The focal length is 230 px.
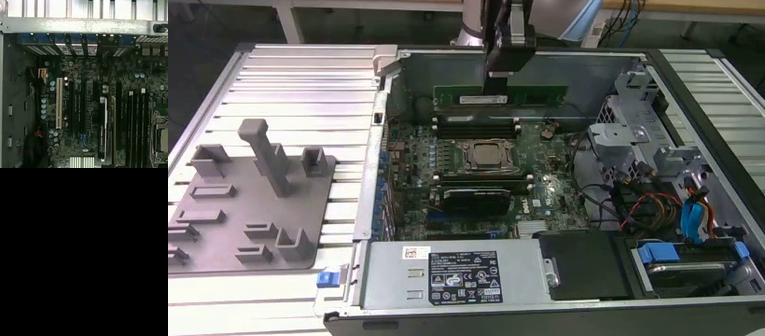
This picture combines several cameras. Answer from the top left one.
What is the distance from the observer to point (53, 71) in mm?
398

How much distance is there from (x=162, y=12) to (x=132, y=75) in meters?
0.134

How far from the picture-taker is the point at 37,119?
15.40 inches

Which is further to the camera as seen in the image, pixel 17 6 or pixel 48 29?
pixel 17 6

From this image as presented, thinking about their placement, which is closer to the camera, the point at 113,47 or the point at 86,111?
the point at 113,47

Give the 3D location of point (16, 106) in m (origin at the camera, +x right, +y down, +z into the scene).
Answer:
(-0.088, 0.029, 0.304)

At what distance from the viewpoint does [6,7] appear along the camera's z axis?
0.284m

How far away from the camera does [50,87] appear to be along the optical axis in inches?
15.60

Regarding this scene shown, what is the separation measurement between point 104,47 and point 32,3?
0.661 feet

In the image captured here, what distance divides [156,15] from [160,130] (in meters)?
0.210

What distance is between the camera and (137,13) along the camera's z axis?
0.412m

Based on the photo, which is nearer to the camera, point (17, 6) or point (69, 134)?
point (69, 134)

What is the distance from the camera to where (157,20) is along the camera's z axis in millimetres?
411

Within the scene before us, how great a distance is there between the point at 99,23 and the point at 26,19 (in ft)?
0.258

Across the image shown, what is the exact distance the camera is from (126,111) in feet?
1.287

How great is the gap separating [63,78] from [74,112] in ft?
0.201

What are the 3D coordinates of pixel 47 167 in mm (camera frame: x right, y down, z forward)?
(-58, 135, 366)

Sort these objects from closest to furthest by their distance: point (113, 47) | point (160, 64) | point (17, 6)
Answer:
1. point (113, 47)
2. point (160, 64)
3. point (17, 6)

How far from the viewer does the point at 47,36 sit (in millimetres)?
281

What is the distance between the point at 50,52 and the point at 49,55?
0.033 meters

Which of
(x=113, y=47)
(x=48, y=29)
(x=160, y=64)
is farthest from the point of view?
(x=160, y=64)

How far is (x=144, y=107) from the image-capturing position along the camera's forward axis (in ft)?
1.277

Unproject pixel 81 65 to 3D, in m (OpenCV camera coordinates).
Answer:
(-0.004, -0.032, 0.397)
